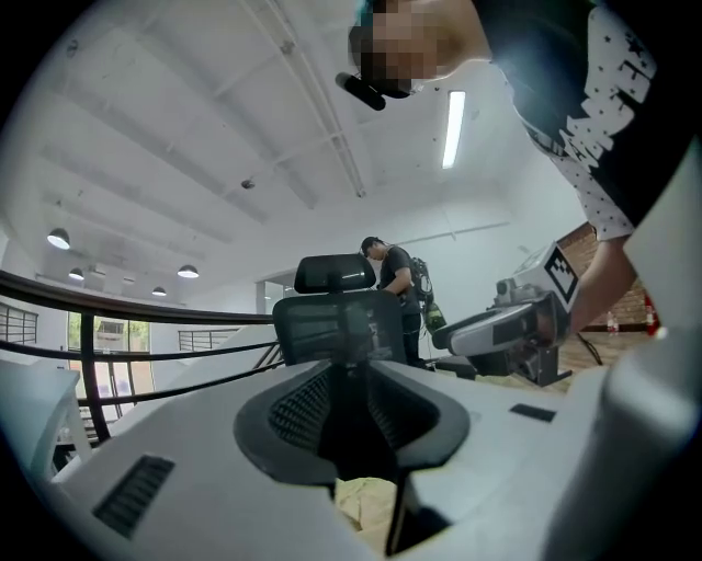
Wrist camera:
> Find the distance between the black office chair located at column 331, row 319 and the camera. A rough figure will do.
0.64 m, roughly.
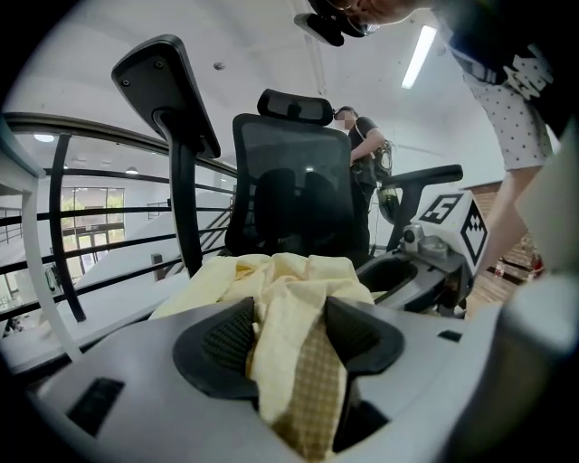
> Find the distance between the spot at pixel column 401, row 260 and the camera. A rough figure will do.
0.16 m, roughly.
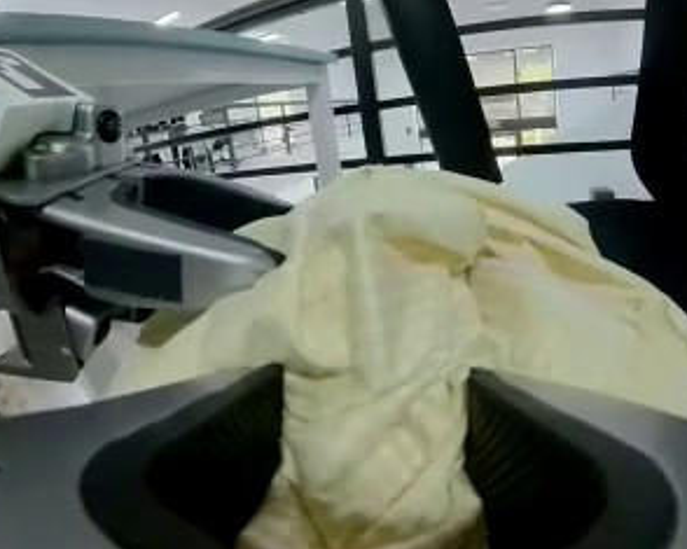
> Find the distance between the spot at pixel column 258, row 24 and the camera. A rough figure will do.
1.00 m, roughly.
